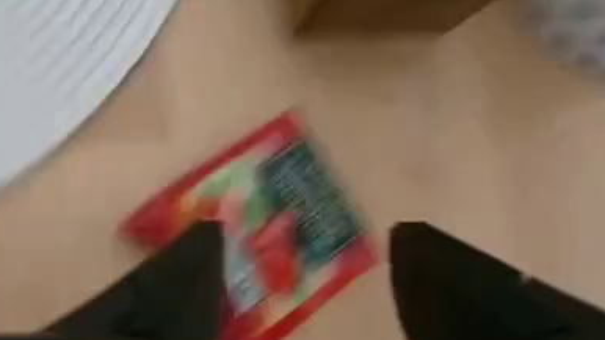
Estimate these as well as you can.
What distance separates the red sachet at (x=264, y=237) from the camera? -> ~6.8 in.
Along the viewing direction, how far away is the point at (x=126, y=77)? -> ~6.9 in.
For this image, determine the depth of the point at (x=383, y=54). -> ~8.7 in.
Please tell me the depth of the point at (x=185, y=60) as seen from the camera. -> ~7.3 in.
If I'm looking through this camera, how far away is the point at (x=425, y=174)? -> ~8.4 in.
